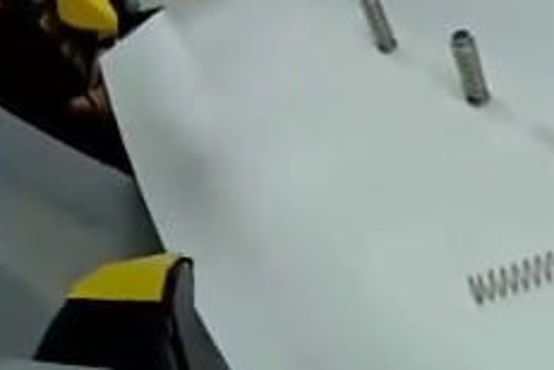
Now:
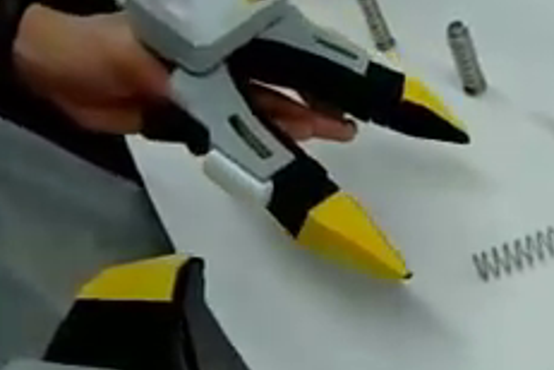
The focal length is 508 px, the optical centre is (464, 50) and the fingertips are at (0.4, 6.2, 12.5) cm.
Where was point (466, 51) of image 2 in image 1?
[471, 62]
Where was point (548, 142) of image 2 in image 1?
[551, 161]
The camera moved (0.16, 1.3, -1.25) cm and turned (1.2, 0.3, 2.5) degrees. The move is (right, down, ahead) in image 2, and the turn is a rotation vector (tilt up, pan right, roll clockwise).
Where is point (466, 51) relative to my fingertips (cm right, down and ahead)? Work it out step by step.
Match in image 1: (471, 62)
Lens distortion: small
Corrected for the turn = (471, 62) rotated by (-1.2, -0.3, -2.5) degrees = (469, 72)
Shift in y = 72 − 51 = 21 px
Pixels from centre = 72 − 50 = 22 px
Depth = (focal length × move down − pixels from centre × move ahead) / shift = (508 × 1.3 − 22 × (-1.25)) / 21 = (660.4 − (-27.5)) / 21 = 687.9 / 21 = 32.8 cm
Right of the camera = (x − centre x) × depth / focal length = (466 − 464) × 32.8 / 508 = 0.1 cm
Down from the camera = (y − centre y) × depth / focal length = (51 − 50) × 32.8 / 508 = 0.1 cm
From the fingertips = (right, down, depth) − fingertips = (0.1, 0.1, 32.8) − (0.4, 6.2, 12.5) = (-0.3, -6.1, 20.3) cm
Is that point where the fingertips would close? no
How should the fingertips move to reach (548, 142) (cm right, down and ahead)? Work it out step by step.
Match in image 1: (551, 161)
Lens distortion: small
Corrected for the turn = (551, 161) rotated by (-1.2, -0.3, -2.5) degrees = (554, 168)
Shift in y = 168 − 142 = 26 px
Pixels from centre = 168 − 50 = 118 px
Depth = (focal length × move down − pixels from centre × move ahead) / shift = (508 × 1.3 − 118 × (-1.25)) / 26 = (660.4 − (-147.5)) / 26 = 807.9 / 26 = 31.1 cm
Right of the camera ≈ 5.2 cm
Down from the camera ≈ 5.8 cm
From the fingertips = (right, down, depth) − fingertips = (5.2, 5.8, 31.1) − (0.4, 6.2, 12.5) = (4.8, -0.4, 18.6) cm
Is that point where the fingertips would close? no
